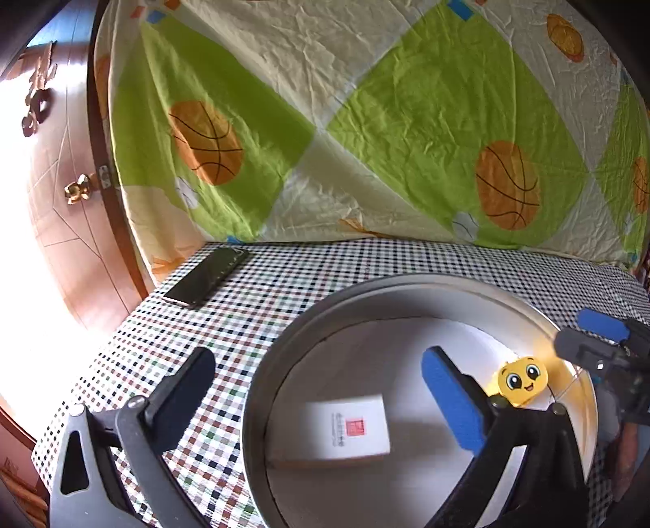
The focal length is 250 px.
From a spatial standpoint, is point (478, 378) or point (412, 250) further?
point (412, 250)

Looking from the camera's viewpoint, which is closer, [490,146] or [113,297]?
[490,146]

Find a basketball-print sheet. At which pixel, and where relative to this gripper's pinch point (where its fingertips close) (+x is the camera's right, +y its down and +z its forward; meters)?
[366, 122], offset (0.070, -0.258, 0.172)

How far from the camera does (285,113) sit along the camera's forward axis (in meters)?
0.319

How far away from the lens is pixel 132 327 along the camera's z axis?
0.277m

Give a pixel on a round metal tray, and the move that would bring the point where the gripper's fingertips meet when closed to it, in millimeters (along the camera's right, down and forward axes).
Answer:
(325, 309), offset (7, -7, 83)

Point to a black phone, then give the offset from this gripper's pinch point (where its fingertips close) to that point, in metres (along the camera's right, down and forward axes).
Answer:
(207, 277), offset (-0.172, -0.035, 0.232)

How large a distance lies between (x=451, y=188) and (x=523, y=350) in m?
0.266

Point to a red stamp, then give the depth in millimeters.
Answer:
(349,433), 139 millimeters

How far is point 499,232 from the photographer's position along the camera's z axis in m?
0.364

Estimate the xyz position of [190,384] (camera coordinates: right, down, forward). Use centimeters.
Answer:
(-4.9, 4.1, 8.0)

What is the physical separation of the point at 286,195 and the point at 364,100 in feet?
0.649

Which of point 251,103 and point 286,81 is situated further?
point 251,103

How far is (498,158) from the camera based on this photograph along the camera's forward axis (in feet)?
0.926

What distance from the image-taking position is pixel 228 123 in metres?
0.322

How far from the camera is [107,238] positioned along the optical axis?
1.435ft

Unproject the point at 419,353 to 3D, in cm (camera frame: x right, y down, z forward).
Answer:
(9.9, 7.4, 22.1)

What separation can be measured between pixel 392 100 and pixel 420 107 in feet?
0.137

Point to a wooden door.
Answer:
[61, 195]

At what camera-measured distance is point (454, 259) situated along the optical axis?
0.368 meters

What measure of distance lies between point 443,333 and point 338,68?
36.6cm

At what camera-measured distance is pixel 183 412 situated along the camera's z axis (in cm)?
7.2
